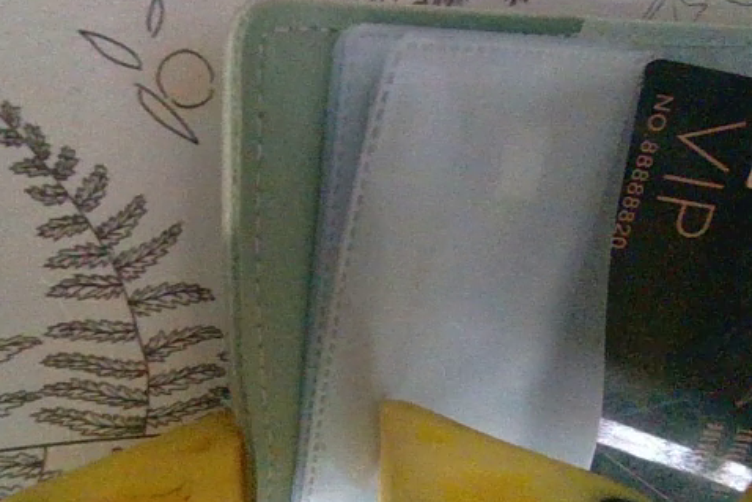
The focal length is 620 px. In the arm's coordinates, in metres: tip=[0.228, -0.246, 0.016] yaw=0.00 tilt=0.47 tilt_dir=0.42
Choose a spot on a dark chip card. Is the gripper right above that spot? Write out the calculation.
Dark chip card: at (702, 291)
Where the gripper would land: (312, 437)
Error right in the image ≈ 0.070 m
Error up in the image ≈ 0.015 m
Image right, in the arm's axes = (cos(yaw), sin(yaw)) = (cos(0.00), sin(0.00)) = (1.000, 0.000)
Image up, in the arm's axes = (-sin(yaw), cos(yaw)) = (0.000, 1.000)
Move = error right × image right + error up × image up = 0.070 × (1.000, 0.000) + 0.015 × (0.000, 1.000) = (0.070, 0.015) m
Goal = tip + move = (0.228, -0.246) + (0.070, 0.015) = (0.298, -0.231) m
Length of the move = √(0.070² + 0.015²) = 0.072 m
Lined up (within 0.02 m)? 0.072 ≥ 0.02, so no
